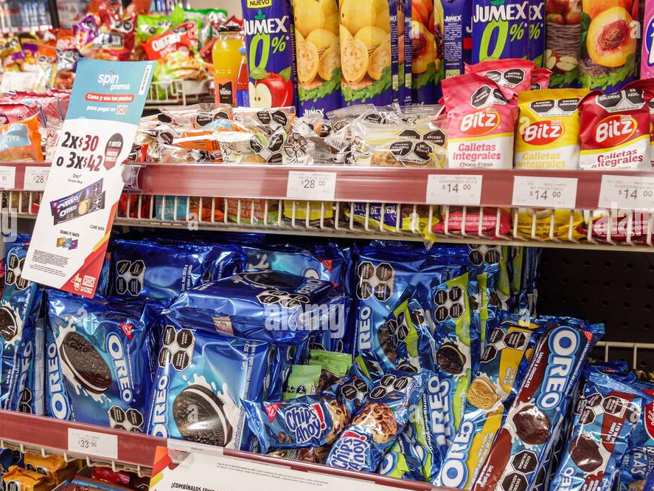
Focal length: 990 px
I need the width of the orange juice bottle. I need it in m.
Approx. 0.05 m

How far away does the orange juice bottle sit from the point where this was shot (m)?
Approx. 1.81 m

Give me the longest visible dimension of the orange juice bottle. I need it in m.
Approx. 0.15 m

